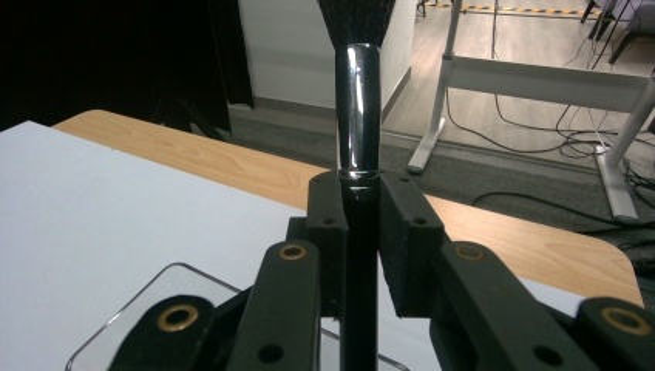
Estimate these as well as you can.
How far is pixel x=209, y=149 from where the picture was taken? 48.7cm or so.
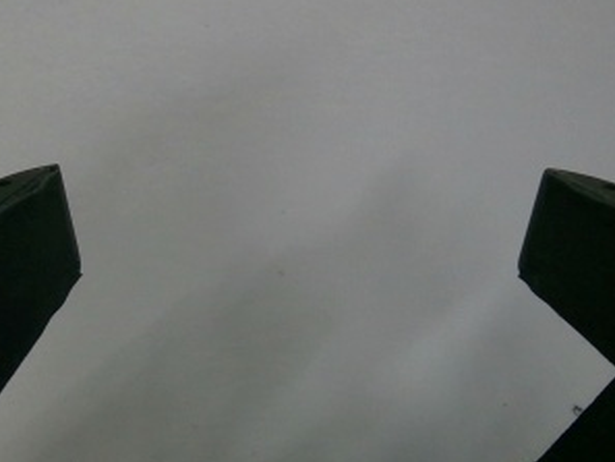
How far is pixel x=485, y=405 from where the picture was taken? 13.7cm or so.
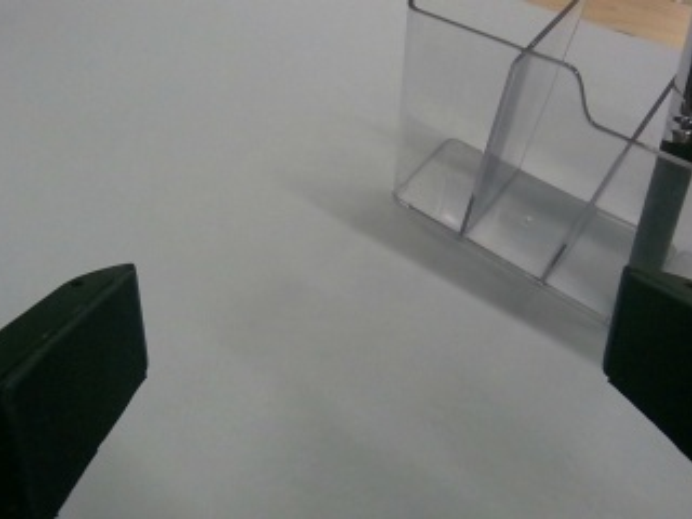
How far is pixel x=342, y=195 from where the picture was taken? 24.7cm or so.
